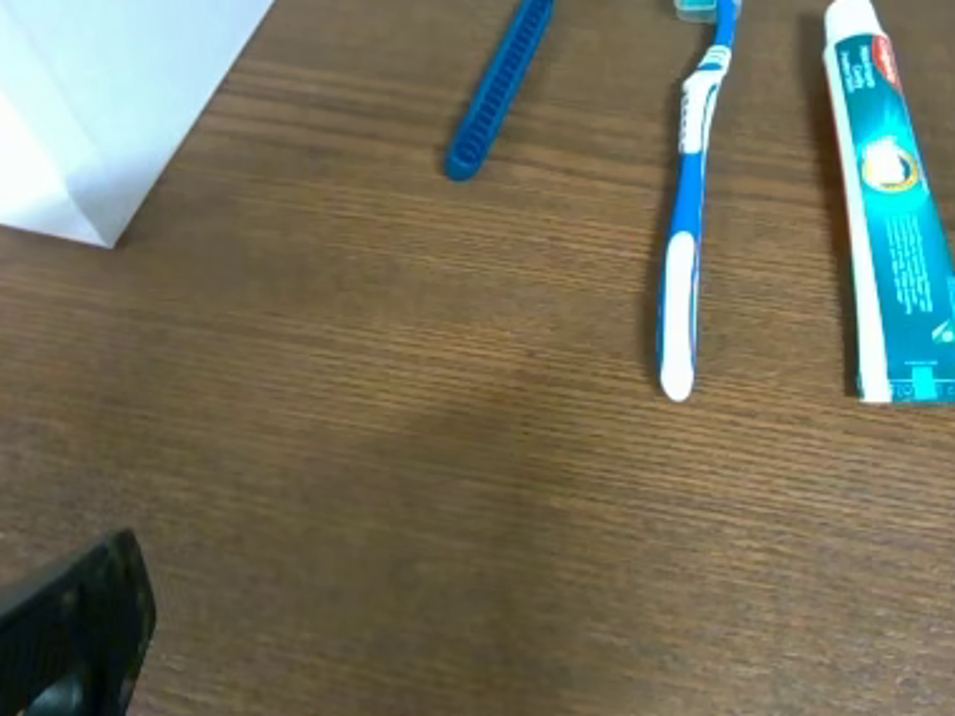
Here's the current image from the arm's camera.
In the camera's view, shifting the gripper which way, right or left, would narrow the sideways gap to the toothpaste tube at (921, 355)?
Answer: right
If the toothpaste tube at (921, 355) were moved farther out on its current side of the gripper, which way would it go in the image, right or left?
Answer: right
